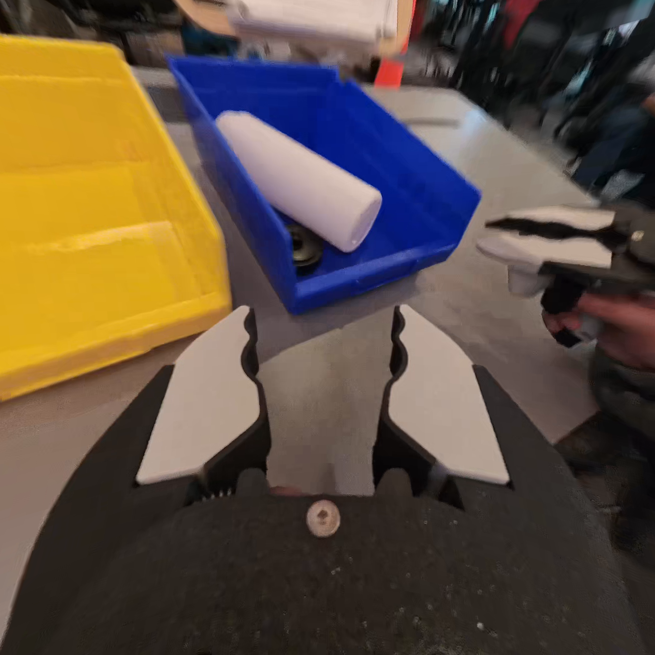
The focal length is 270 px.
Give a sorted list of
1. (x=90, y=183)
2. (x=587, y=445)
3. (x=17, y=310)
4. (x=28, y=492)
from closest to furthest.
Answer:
1. (x=28, y=492)
2. (x=17, y=310)
3. (x=587, y=445)
4. (x=90, y=183)

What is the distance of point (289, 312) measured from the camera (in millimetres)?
272

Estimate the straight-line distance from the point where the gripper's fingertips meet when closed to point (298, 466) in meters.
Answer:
0.129

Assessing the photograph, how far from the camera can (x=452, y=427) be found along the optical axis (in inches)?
2.73

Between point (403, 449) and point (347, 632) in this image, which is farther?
point (403, 449)

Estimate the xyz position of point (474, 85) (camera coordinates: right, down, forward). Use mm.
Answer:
(1462, -2418, 2741)

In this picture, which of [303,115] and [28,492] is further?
[303,115]

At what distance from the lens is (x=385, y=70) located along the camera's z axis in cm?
165.2

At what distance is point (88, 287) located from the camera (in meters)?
0.241

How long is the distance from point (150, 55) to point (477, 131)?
253.5 cm

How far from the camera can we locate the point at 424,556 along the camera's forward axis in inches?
1.75

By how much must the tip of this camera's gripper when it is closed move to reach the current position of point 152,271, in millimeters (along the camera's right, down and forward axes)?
(-166, -43, 119)

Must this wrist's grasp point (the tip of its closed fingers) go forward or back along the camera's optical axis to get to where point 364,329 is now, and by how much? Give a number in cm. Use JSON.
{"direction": "forward", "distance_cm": 13.7}

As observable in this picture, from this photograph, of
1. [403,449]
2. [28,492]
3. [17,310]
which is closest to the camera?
[403,449]

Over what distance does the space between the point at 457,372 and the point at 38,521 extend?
242 millimetres

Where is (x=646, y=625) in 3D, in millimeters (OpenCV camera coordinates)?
(216, 201, 186)

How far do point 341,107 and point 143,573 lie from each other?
0.473 metres

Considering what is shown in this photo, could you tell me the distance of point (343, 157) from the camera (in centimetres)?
39.6

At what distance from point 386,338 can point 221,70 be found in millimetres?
347

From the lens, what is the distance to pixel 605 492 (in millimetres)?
255

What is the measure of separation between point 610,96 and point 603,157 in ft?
1.144

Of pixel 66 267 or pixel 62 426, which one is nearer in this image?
pixel 62 426

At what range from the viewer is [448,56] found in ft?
11.660

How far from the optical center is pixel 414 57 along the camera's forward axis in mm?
3240

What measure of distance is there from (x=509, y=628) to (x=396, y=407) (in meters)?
0.042

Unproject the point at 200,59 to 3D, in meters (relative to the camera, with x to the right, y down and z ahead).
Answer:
(-0.136, -0.288, 0.295)

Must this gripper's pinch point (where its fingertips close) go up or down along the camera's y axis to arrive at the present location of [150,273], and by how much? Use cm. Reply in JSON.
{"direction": "up", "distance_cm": 4.1}
